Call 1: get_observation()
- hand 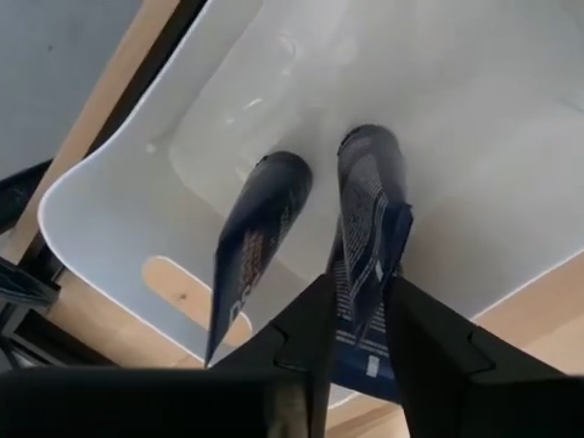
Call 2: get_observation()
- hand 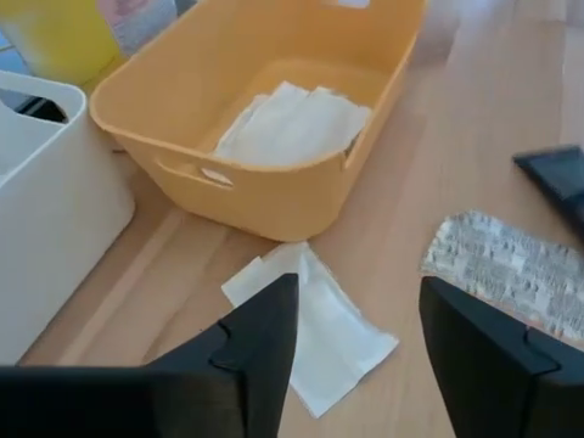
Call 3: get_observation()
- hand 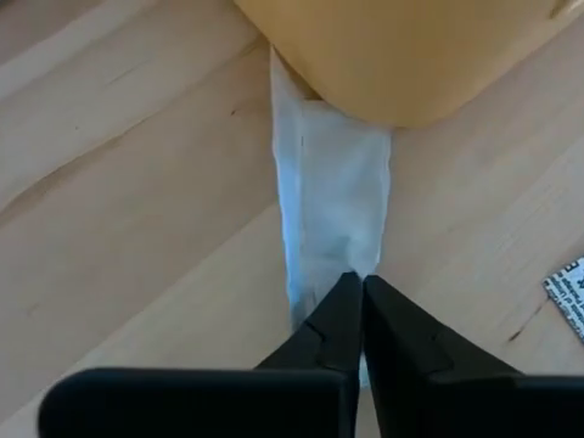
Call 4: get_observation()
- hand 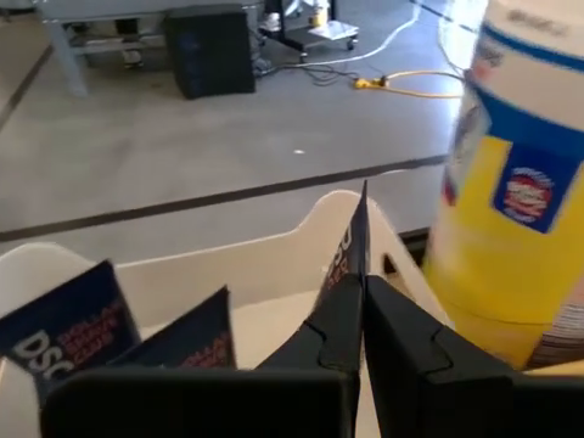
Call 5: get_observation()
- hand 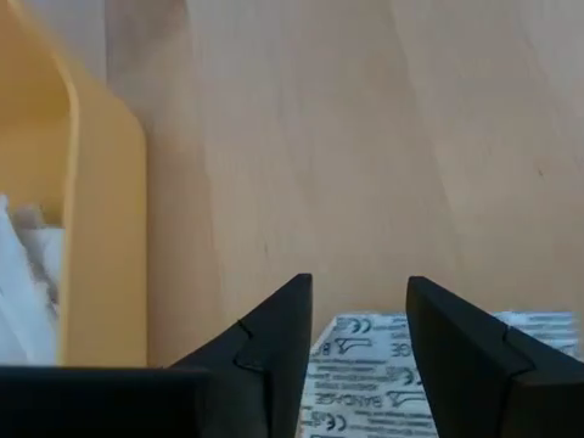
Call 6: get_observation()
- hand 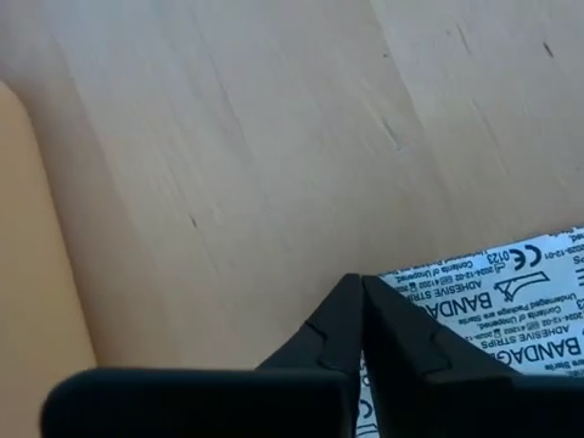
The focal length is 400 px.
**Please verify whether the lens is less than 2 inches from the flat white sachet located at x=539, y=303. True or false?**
False

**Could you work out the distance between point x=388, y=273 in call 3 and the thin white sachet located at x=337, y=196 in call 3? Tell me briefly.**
Close to 1.0 inches.

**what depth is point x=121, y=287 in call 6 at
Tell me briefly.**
Looks like 5.1 inches.

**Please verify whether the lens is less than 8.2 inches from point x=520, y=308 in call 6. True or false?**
True

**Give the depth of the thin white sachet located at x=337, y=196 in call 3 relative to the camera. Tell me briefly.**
Somewhere near 4.3 inches.

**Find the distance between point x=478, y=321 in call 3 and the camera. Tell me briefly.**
Depth: 3.9 inches.

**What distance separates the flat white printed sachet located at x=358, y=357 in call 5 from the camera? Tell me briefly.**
Around 5.3 inches.

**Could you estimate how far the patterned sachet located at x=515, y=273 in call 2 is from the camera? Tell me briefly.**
Roughly 8.2 inches from the viewpoint.

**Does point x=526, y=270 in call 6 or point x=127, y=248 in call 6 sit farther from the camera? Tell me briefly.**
Point x=127, y=248 in call 6 is more distant.

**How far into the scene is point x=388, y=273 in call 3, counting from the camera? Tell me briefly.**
Roughly 4.1 inches from the viewpoint.

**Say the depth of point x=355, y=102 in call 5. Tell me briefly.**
I'd say 6.2 inches.

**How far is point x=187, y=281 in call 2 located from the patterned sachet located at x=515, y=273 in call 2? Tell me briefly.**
The distance is about 7.4 inches.

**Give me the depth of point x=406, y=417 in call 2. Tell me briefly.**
Roughly 6.9 inches from the viewpoint.

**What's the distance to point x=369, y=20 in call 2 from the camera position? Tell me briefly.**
Around 11.5 inches.

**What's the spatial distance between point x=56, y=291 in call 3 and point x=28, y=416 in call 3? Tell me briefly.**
It comes to 1.2 inches.

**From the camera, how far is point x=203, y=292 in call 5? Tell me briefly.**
Its depth is about 6.3 inches.

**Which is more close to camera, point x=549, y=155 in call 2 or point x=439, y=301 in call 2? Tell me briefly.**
That would be point x=439, y=301 in call 2.

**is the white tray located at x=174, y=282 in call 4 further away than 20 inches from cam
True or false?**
False

